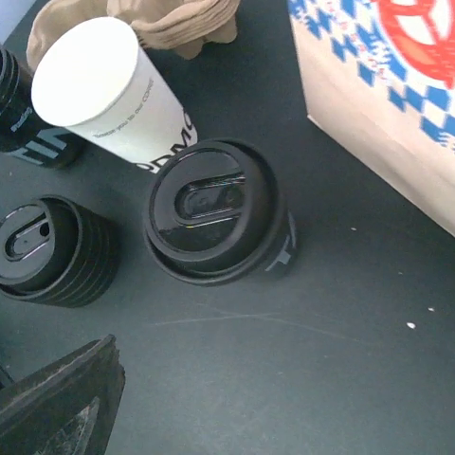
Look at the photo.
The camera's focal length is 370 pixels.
Q1. How wide is the white paper cup, for grasping purposes?
A1. 77 mm

Q2. In this picture, how far from the camera is the white paper cup?
A2. 242 mm

